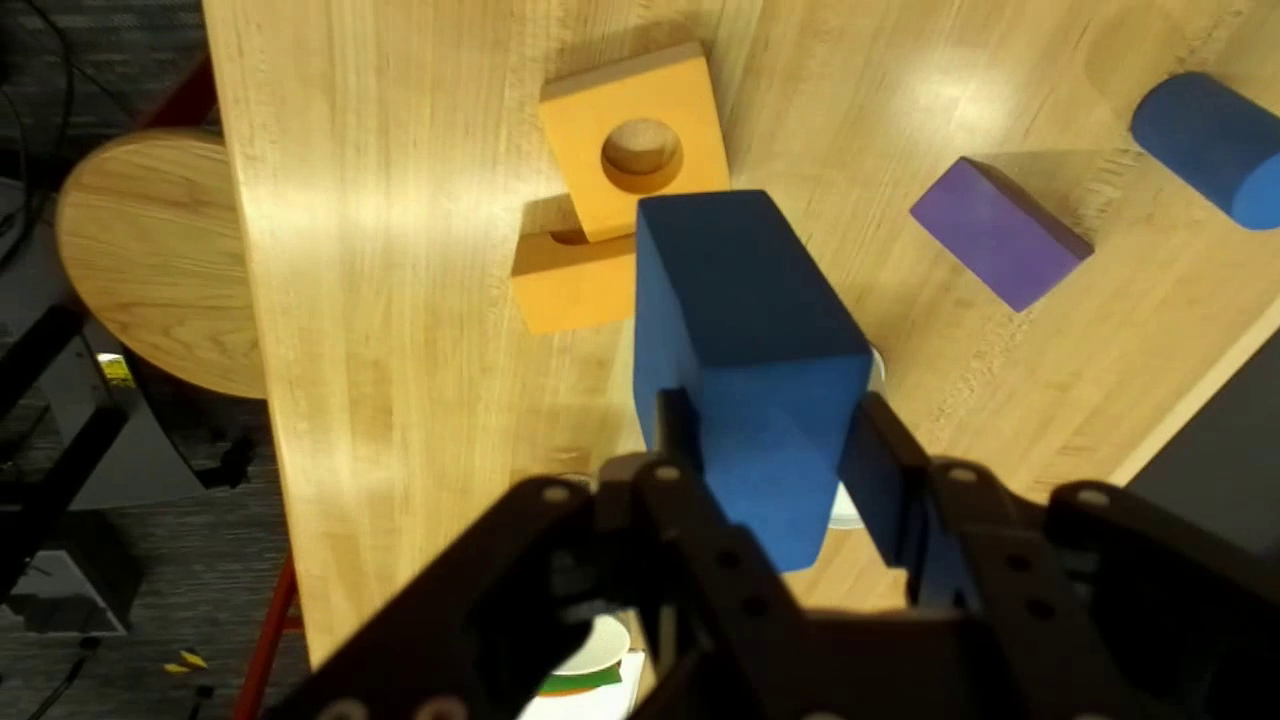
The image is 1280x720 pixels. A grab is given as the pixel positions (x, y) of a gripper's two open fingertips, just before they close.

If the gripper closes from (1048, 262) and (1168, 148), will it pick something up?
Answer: No

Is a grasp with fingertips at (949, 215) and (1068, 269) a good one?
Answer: No

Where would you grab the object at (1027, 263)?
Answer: [[964, 285], [1060, 197]]

